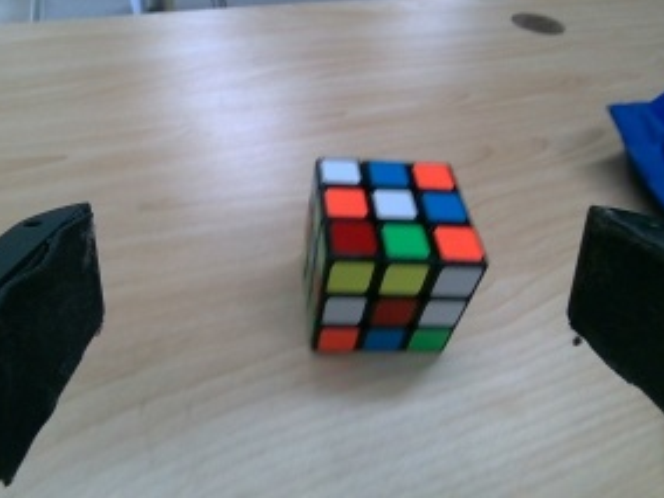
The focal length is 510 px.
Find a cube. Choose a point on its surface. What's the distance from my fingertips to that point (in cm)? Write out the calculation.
Where the fingertips would meet: pixel (327, 226), depth ≈ 11.2 cm
Cube: pixel (393, 263), depth ≈ 16.9 cm
Ahead = object depth − fingertip depth = 16.9 − 11.2 = 5.7 cm
Right of the fingertips ≈ 2.7 cm
Down from the fingertips ≈ 1.3 cm
Straight-line distance = √(ahead² + right² + down²) = √(5.7² + 2.7² + 1.3²) = 6.4 cm
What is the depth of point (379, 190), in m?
0.192
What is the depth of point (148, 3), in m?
1.656
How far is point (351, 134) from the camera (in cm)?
32.0
